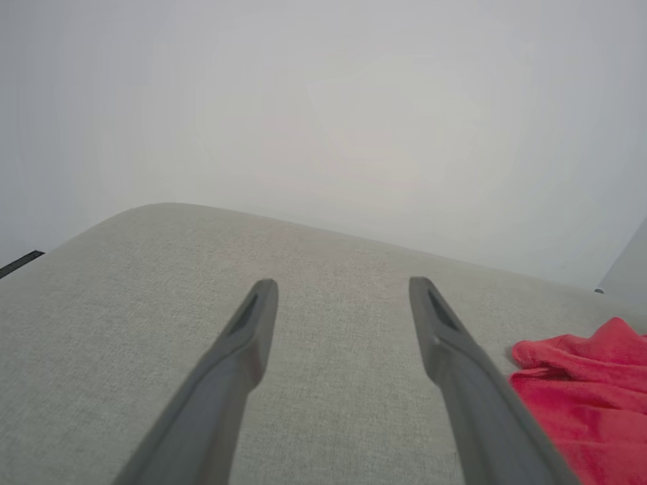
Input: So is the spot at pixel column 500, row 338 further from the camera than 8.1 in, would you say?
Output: Yes.
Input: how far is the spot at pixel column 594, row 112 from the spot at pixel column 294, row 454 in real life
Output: Estimated: 27.1 in.
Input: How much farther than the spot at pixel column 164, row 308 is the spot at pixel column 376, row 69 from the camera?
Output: The gap is 9.7 in.
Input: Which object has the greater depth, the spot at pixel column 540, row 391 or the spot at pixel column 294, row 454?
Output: The farther one is the spot at pixel column 540, row 391.
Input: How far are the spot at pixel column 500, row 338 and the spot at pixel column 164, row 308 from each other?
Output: They're about 12.7 in apart.
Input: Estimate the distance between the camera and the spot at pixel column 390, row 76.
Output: Depth: 21.8 in.
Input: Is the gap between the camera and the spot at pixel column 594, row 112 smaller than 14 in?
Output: No.
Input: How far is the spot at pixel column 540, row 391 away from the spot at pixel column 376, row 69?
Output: Just about 20.4 in.
